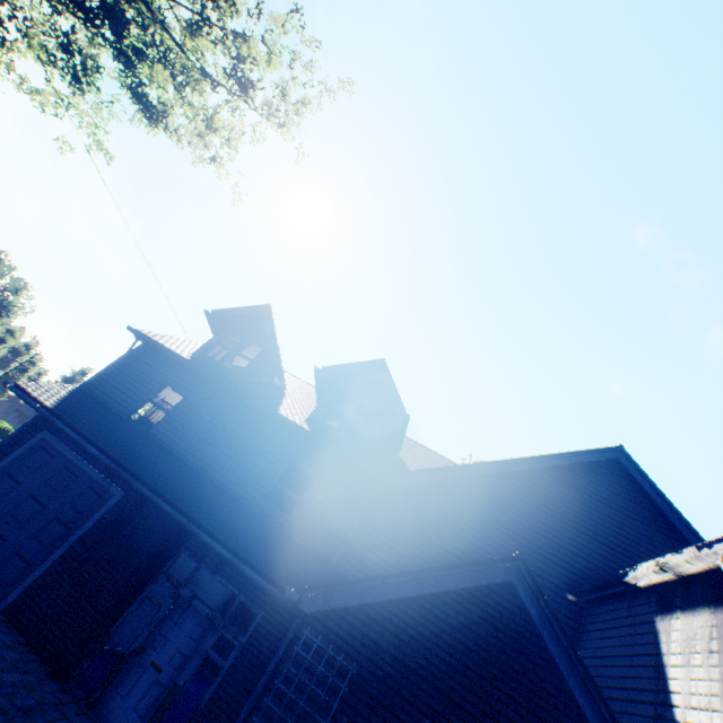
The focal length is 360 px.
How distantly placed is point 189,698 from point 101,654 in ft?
11.6

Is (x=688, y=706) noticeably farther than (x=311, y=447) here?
No

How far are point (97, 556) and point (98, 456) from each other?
2315 millimetres

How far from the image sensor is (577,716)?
5.30 metres

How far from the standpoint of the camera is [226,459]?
1019 cm

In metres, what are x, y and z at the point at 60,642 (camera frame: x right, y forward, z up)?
(-6.21, 7.46, -5.79)

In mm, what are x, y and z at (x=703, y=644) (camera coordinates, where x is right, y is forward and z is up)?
(4782, 5059, -3960)

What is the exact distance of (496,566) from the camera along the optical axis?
235 inches

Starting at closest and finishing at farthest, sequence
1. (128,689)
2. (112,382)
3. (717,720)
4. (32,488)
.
1. (717,720)
2. (128,689)
3. (32,488)
4. (112,382)

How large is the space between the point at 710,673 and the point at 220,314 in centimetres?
1440

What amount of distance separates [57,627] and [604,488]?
538 inches

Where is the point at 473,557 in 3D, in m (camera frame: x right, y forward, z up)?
(2.76, 8.88, -4.81)

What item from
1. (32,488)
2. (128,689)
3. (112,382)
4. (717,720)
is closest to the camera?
(717,720)

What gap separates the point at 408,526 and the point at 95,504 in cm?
805

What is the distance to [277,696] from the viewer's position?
5.27 m

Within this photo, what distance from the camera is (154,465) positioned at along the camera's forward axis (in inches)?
361

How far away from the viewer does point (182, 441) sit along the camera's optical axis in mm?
10477

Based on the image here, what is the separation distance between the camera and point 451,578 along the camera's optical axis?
590 centimetres

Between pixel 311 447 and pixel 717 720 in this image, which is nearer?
pixel 717 720

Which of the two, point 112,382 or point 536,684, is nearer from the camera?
point 536,684

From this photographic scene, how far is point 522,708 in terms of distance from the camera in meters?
5.32

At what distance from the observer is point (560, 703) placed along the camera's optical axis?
5.38m

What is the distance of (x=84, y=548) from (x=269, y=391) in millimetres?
6425
